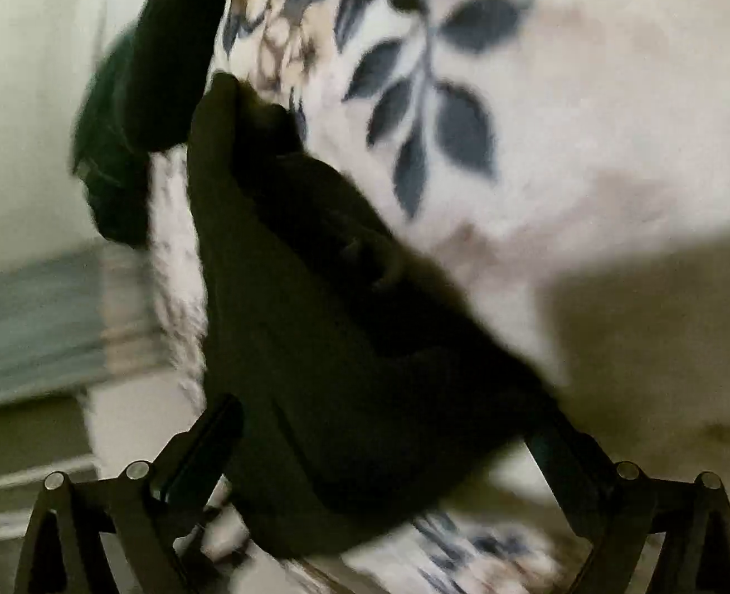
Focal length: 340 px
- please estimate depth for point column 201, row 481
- around 2.9in
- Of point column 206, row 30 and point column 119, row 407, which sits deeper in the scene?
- point column 119, row 407
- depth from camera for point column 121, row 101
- around 8.8in
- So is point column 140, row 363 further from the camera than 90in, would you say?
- no
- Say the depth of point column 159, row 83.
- around 8.8in
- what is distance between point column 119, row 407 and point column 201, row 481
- around 57.0in
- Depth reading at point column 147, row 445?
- around 40.8in
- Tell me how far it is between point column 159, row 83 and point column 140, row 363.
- around 49.7in
